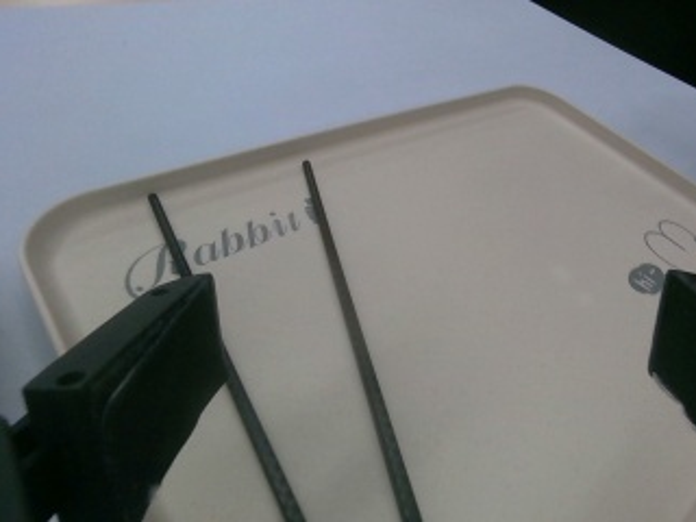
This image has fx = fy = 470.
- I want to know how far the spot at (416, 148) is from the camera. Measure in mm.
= 305
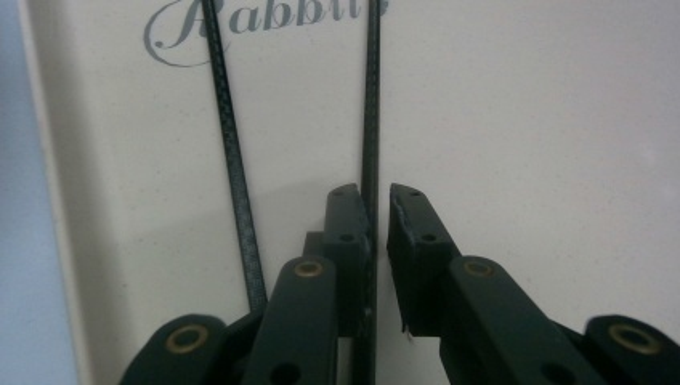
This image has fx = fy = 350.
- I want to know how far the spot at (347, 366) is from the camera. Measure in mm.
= 86
